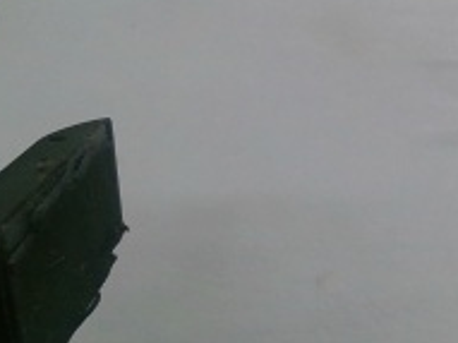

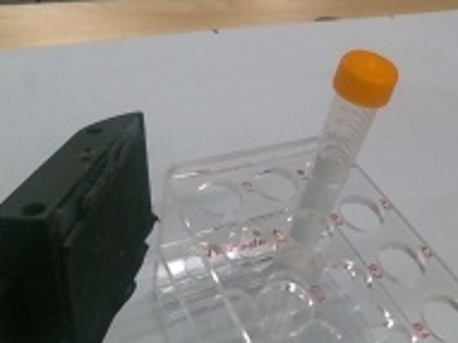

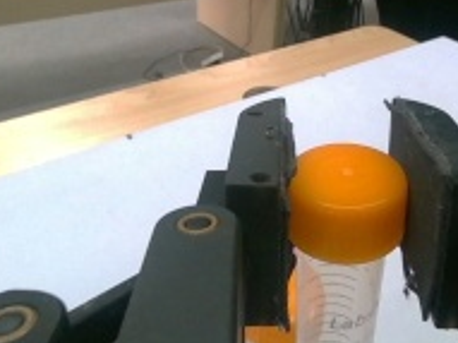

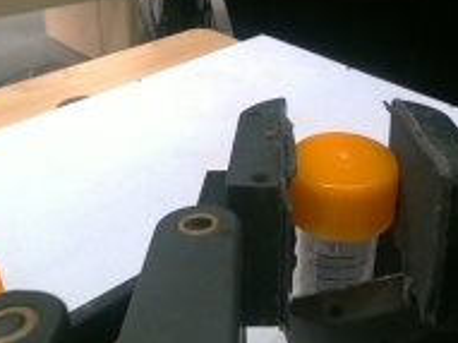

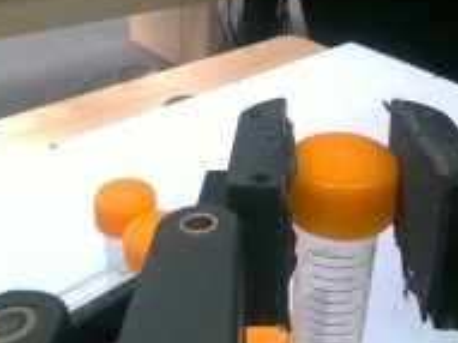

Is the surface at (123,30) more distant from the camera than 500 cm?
no
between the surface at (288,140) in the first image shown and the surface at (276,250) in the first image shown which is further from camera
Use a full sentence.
Of the surface at (288,140) in the first image shown and the surface at (276,250) in the first image shown, the more remote from the camera is the surface at (288,140) in the first image shown.
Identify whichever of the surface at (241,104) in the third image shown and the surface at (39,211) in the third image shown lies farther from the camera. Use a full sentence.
Of the pair the surface at (241,104) in the third image shown and the surface at (39,211) in the third image shown, the one farther out is the surface at (241,104) in the third image shown.
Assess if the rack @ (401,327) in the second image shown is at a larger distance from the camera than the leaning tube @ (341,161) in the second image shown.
no
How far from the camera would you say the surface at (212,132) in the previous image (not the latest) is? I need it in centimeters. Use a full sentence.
The depth of the surface at (212,132) in the previous image (not the latest) is 44.5 cm.
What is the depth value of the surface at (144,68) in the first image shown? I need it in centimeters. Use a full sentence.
Seen from the camera, the surface at (144,68) in the first image shown lies at a depth of 27.1 cm.
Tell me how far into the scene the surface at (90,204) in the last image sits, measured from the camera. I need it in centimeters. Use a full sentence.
The distance from the camera to the surface at (90,204) in the last image comes out to 37.2 cm.
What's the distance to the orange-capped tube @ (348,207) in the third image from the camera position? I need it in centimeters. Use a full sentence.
The camera sees the orange-capped tube @ (348,207) in the third image at a depth of 8.4 cm.
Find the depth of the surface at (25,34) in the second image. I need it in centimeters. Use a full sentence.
From where the picture was taken, the surface at (25,34) in the second image is about 41.2 cm away.
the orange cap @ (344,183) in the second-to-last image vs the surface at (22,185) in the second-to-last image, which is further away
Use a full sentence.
Of the orange cap @ (344,183) in the second-to-last image and the surface at (22,185) in the second-to-last image, the one farther from the camera is the surface at (22,185) in the second-to-last image.
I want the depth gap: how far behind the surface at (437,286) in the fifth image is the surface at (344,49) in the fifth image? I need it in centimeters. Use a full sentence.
Behind the surface at (437,286) in the fifth image, at a greater camera distance, sits the surface at (344,49) in the fifth image, by 55.5 cm.
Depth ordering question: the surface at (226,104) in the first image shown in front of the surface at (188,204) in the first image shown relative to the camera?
no
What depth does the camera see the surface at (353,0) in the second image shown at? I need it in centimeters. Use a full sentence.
Along the camera's viewing axis, the surface at (353,0) in the second image shown is 57.1 cm out.
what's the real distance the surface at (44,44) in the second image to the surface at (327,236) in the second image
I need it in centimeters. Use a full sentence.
Measured point to point, the surface at (44,44) in the second image and the surface at (327,236) in the second image are 30.5 cm apart.
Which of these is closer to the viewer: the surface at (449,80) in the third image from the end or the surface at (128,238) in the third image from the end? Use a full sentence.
Between the surface at (449,80) in the third image from the end and the surface at (128,238) in the third image from the end, the one more in the foreground is the surface at (128,238) in the third image from the end.
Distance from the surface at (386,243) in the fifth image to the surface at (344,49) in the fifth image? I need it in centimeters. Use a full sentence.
The distance separating the surface at (344,49) in the fifth image and the surface at (386,243) in the fifth image is roughly 35.3 cm.
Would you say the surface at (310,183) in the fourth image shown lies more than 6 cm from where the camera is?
yes
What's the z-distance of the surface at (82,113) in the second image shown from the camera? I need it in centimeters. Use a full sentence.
By my estimate, the surface at (82,113) in the second image shown is 32.3 cm from the camera.
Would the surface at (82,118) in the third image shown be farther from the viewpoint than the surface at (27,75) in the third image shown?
no
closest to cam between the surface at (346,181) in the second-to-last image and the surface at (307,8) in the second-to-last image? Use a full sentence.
Between the surface at (346,181) in the second-to-last image and the surface at (307,8) in the second-to-last image, the one more in the foreground is the surface at (346,181) in the second-to-last image.
